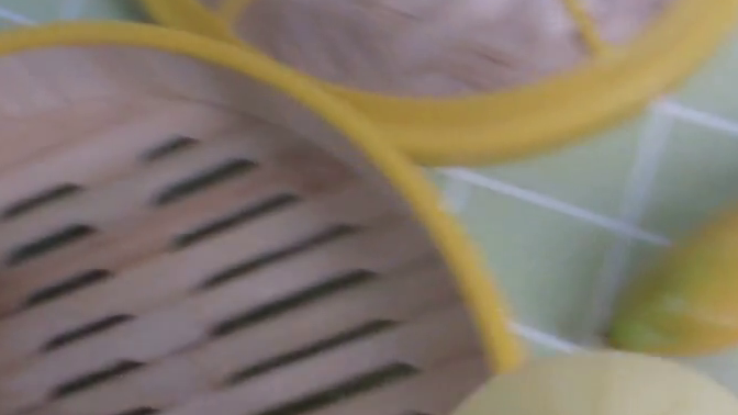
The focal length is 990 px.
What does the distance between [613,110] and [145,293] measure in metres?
0.144

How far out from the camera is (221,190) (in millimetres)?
297

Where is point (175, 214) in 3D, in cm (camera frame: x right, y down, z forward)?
(-5.8, 0.2, 29.8)

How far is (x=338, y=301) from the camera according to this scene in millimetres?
282

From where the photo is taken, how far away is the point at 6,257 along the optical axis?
298 mm

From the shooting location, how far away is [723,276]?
27.2 cm

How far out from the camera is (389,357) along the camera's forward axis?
0.274 m

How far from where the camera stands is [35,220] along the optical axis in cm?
29.9

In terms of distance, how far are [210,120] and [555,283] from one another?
0.114 m

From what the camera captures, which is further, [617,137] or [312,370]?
[617,137]

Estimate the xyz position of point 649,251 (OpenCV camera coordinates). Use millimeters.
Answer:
(82, 14, 306)

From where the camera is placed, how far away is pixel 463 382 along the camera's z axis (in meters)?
0.267

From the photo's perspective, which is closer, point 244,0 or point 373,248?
point 373,248

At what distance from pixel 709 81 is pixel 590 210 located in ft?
0.173

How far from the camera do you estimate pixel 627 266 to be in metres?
0.305

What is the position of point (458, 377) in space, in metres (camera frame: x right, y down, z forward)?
(0.024, 0.046, 0.268)

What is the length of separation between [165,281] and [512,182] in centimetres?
11.2

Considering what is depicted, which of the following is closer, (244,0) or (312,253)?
(312,253)

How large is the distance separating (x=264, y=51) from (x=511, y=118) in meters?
0.081

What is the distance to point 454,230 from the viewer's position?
0.246 m

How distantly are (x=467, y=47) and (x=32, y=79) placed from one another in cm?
12.8
